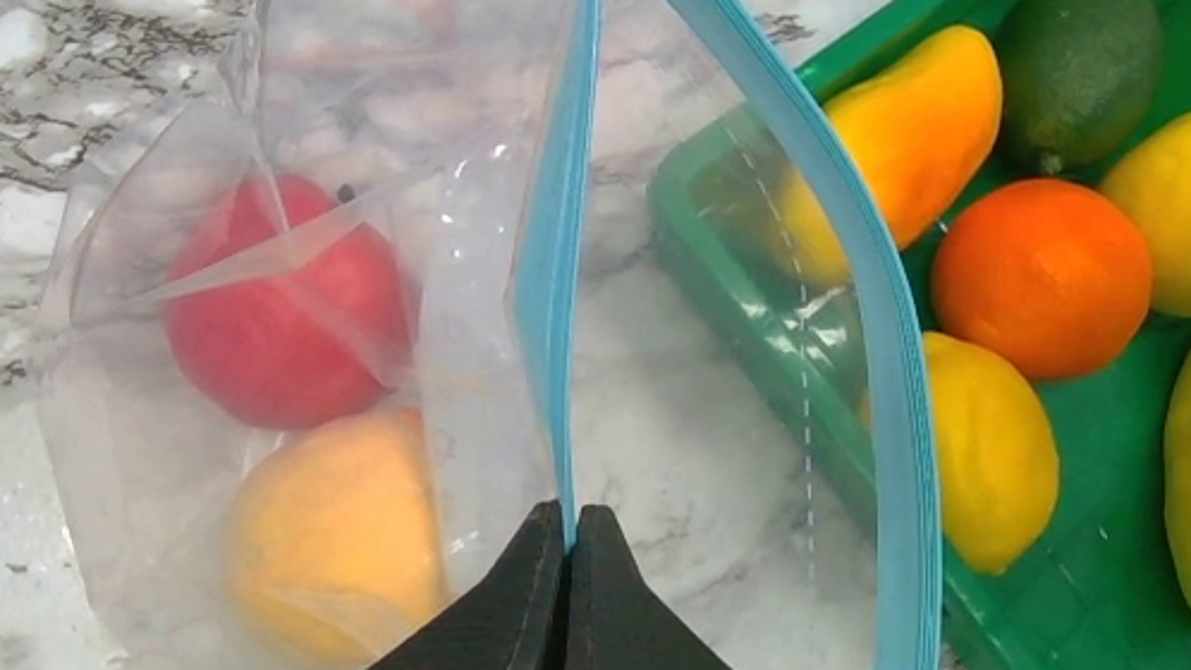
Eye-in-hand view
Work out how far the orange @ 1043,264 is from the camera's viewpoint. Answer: It's roughly 318 mm from the lens.
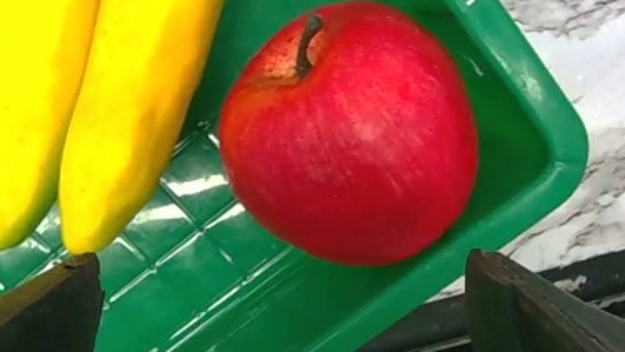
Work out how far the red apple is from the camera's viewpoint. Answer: It's roughly 166 mm from the lens.
